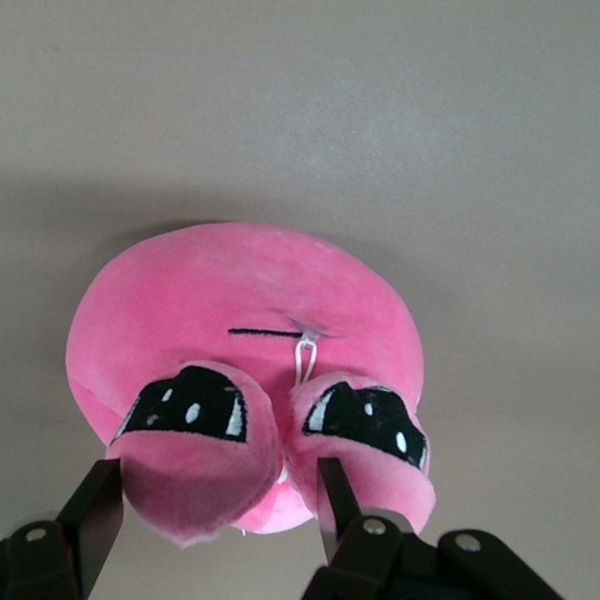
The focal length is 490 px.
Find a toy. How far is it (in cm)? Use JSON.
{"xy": [240, 353], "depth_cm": 18.7}
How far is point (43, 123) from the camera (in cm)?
29.3
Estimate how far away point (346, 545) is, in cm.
10.5
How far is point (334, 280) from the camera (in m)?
0.218
